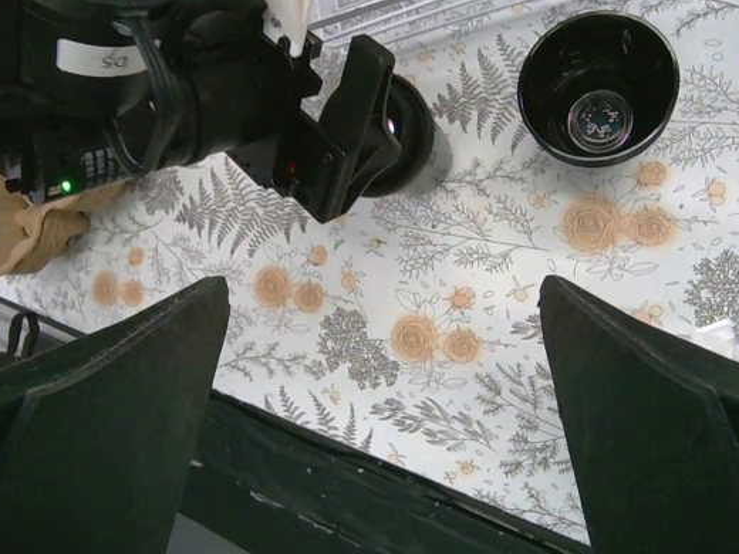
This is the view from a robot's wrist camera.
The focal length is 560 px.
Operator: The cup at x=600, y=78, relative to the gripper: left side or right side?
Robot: Right
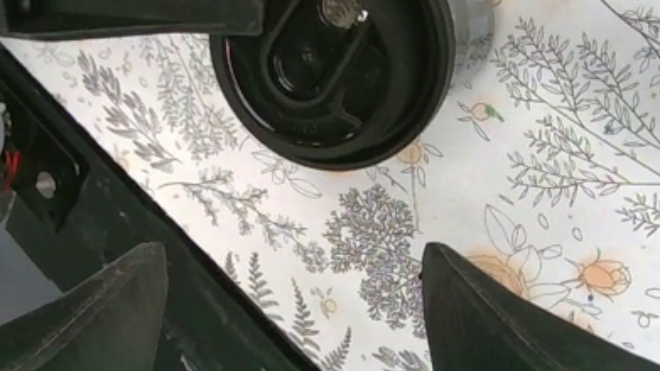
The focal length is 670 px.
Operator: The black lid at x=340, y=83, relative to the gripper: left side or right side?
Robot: Right
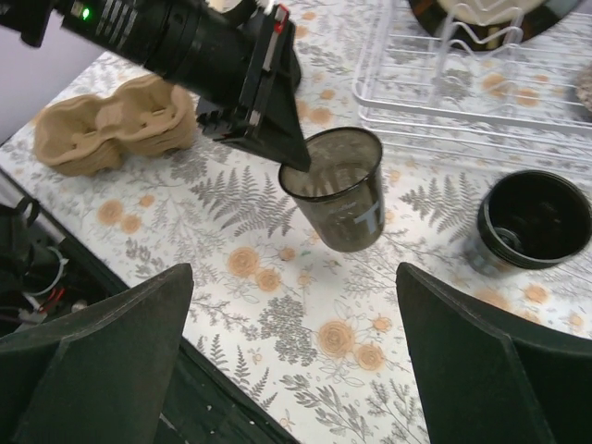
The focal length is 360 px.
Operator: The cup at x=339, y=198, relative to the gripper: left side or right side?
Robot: Right
